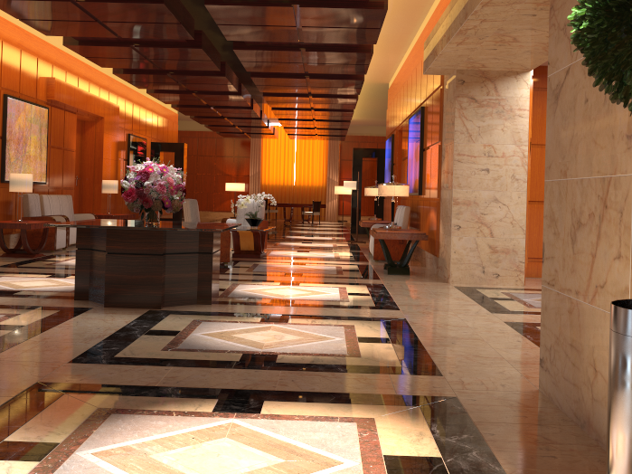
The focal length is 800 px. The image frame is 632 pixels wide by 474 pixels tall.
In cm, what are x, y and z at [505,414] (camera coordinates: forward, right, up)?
(408, 95, -89)

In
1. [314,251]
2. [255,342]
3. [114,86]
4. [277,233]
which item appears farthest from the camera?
[277,233]

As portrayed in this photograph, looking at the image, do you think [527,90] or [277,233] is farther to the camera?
[277,233]

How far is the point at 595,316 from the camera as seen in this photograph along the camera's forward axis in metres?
3.71

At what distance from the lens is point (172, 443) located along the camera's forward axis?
344cm

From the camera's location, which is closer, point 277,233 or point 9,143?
point 9,143

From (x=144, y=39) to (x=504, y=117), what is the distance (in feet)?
18.3

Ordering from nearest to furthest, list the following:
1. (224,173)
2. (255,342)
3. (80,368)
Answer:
(80,368) → (255,342) → (224,173)

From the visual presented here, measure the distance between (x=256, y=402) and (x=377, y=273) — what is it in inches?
286

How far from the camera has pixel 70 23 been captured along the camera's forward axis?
418 inches

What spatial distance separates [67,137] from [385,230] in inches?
314

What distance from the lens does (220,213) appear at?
35.0 meters

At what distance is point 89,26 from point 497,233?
241 inches

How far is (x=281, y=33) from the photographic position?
35.5ft

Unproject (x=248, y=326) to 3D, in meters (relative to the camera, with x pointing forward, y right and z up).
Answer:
(6.52, -0.55, -0.72)

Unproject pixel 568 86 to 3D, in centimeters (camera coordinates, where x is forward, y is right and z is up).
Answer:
(417, 132, 79)

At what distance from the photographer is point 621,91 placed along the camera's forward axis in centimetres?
229

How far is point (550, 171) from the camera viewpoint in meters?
4.49

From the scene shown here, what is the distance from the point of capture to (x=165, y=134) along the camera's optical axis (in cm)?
2620

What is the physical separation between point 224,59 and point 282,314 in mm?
12230

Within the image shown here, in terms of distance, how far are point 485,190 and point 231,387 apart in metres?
6.47

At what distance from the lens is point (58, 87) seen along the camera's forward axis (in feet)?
49.8

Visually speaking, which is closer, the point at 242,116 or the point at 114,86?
the point at 114,86
